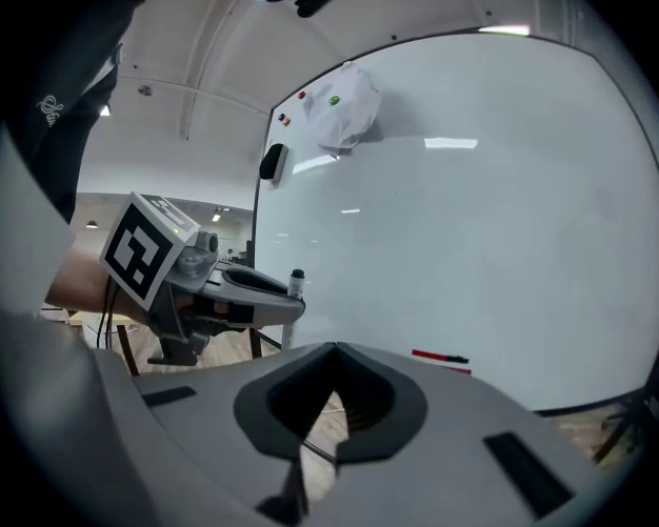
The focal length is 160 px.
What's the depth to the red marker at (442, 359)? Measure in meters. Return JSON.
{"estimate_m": 0.197}
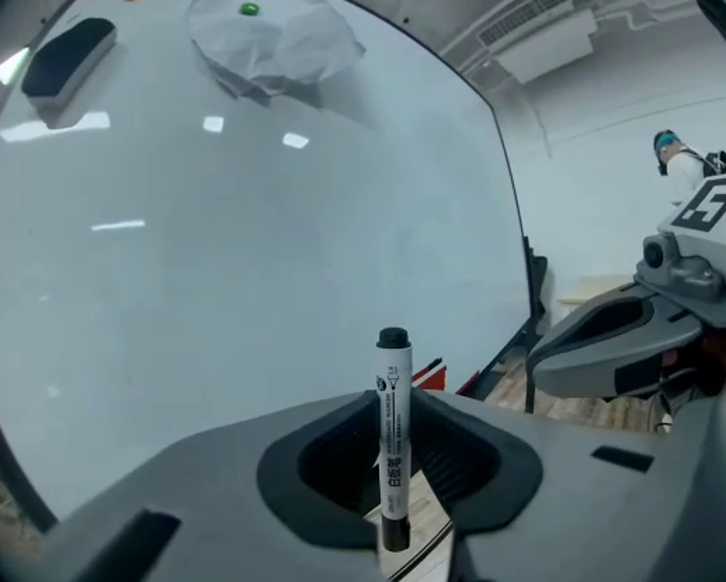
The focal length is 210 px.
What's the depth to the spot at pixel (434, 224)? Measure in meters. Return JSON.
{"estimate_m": 0.340}
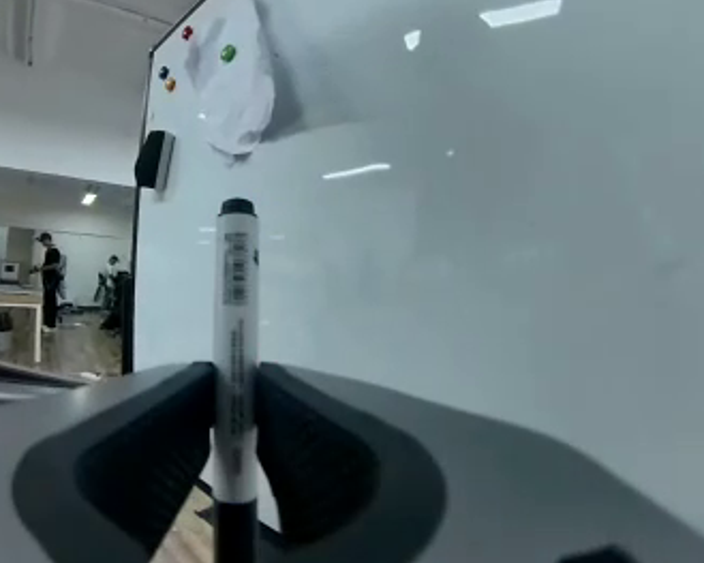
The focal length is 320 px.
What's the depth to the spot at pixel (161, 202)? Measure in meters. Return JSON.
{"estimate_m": 0.511}
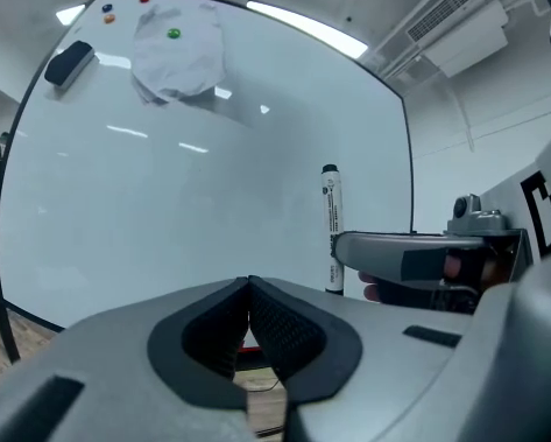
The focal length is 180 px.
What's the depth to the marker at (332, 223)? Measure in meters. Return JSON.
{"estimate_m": 0.152}
